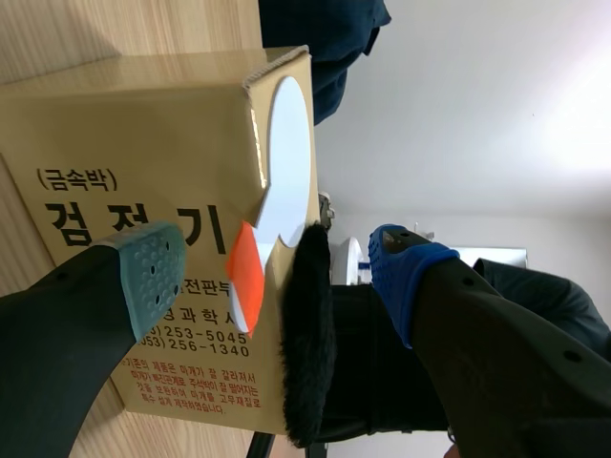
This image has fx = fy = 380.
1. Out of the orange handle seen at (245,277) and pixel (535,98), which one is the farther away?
Farther: pixel (535,98)
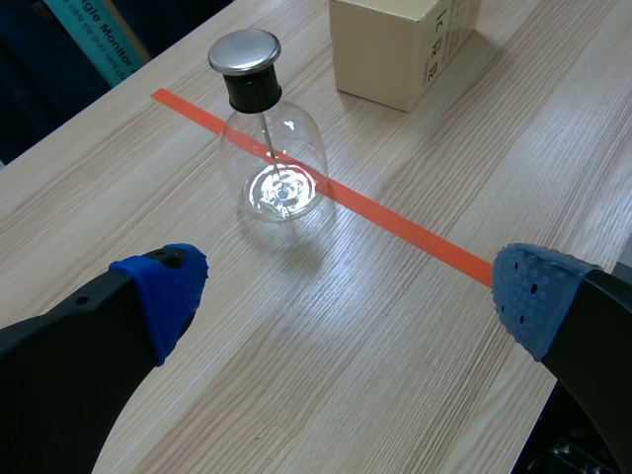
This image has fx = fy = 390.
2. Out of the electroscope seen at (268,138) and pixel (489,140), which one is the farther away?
Farther: pixel (489,140)
